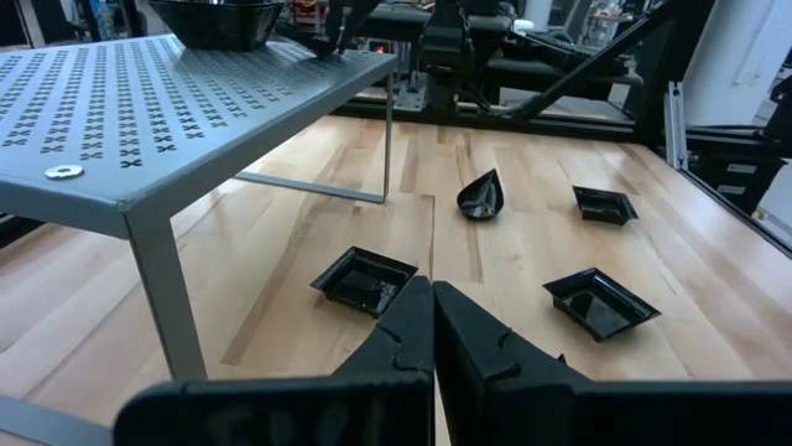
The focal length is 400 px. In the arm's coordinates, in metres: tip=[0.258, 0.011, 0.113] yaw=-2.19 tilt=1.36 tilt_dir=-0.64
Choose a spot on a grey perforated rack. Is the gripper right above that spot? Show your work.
Grey perforated rack: at (141, 118)
Where the gripper would land: below the image
Gap right in the image ≈ -0.130 m
Gap up in the image ≈ 0.098 m
Image right, in the arm's axes = (cos(yaw), sin(yaw)) = (cos(-2.19), sin(-2.19)) = (-0.580, -0.814)
Image up, in the arm's axes = (-sin(yaw), cos(yaw)) = (0.814, -0.580)
Move = gap right * image right + gap up * image up = -0.130 * (-0.580, -0.814) + 0.098 * (0.814, -0.580) = (0.155, 0.049) m
New position = tip + move = (0.258, 0.011) + (0.155, 0.049) = (0.413, 0.060) m
Length of the move = sqrt(0.155^2 + 0.049^2) = 0.163 m
Lined up (within 0.02 m)? 0.163 >= 0.02, so no
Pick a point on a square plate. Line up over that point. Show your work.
Square plate: at (595, 301)
Where the gripper would land: below the image
Gap right in the image ≈ 0.157 m
Gap up in the image ≈ 0.157 m
Image right, in the arm's axes = (cos(yaw), sin(yaw)) = (cos(-2.19), sin(-2.19)) = (-0.580, -0.814)
Image up, in the arm's axes = (-sin(yaw), cos(yaw)) = (0.814, -0.580)
Move = gap right * image right + gap up * image up = 0.157 * (-0.580, -0.814) + 0.157 * (0.814, -0.580) = (0.037, -0.219) m
New position = tip + move = (0.258, 0.011) + (0.037, -0.219) = (0.295, -0.208) m
Length of the move = sqrt(0.037^2 + (-0.219)^2) = 0.222 m
Lined up before moving (within 0.02 m)? 0.222 >= 0.02, so no
